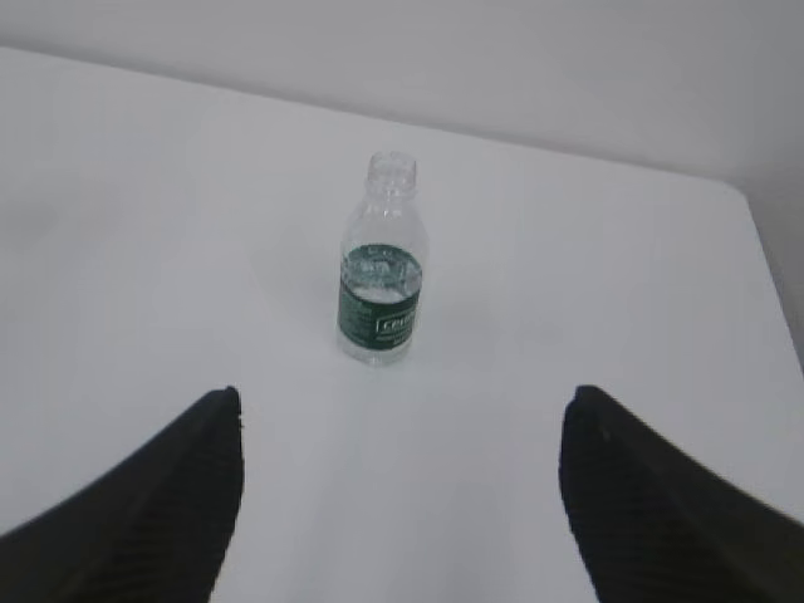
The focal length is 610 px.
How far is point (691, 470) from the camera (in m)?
0.09
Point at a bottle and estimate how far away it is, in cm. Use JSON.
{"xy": [383, 245], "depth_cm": 39.4}
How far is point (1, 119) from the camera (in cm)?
60.4
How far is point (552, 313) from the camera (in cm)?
52.5
